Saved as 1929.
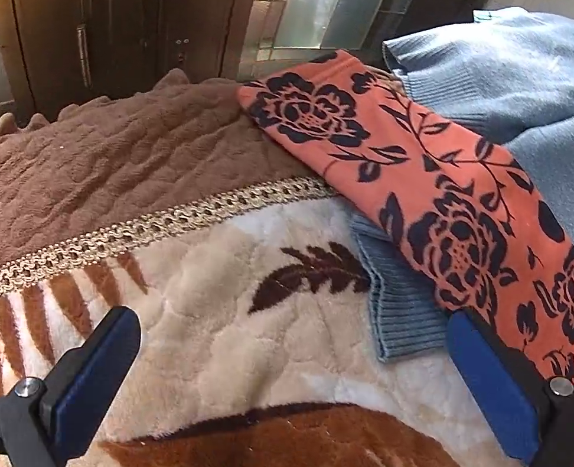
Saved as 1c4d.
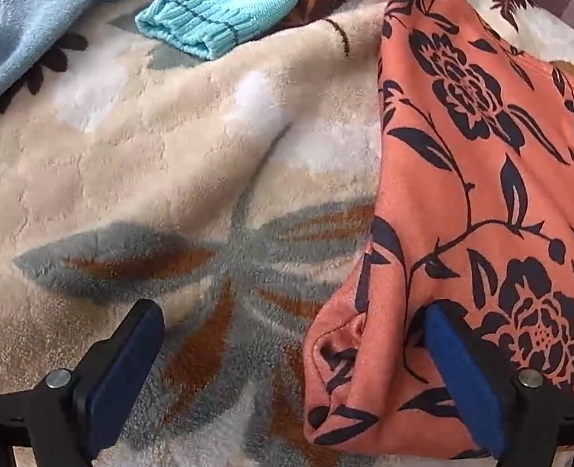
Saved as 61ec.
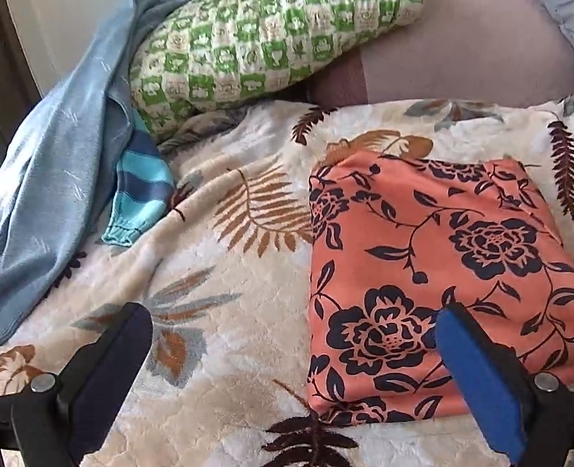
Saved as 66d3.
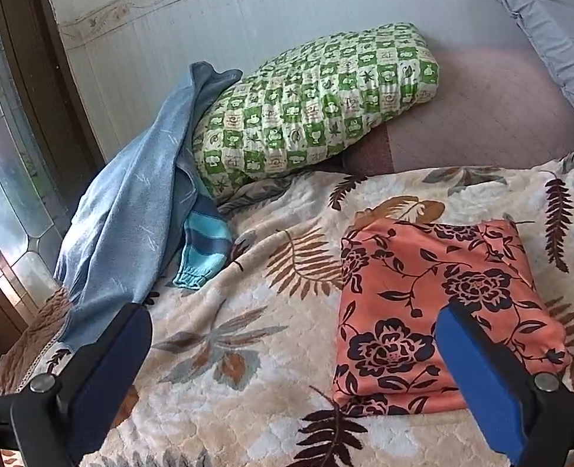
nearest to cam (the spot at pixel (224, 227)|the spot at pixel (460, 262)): The spot at pixel (460, 262)
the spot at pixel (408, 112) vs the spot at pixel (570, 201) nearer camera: The spot at pixel (570, 201)
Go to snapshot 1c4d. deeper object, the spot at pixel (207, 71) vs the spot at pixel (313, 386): The spot at pixel (207, 71)
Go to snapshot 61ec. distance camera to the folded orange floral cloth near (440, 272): 260 millimetres
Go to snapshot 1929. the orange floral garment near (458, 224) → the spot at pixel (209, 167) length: 134 millimetres
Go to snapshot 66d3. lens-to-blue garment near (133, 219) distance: 598 millimetres
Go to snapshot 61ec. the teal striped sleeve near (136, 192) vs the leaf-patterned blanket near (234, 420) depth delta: 230 millimetres
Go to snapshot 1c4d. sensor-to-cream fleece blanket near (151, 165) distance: 138 millimetres
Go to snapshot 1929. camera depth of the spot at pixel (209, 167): 193 millimetres
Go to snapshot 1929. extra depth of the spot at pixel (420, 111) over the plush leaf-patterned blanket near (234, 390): 107 millimetres
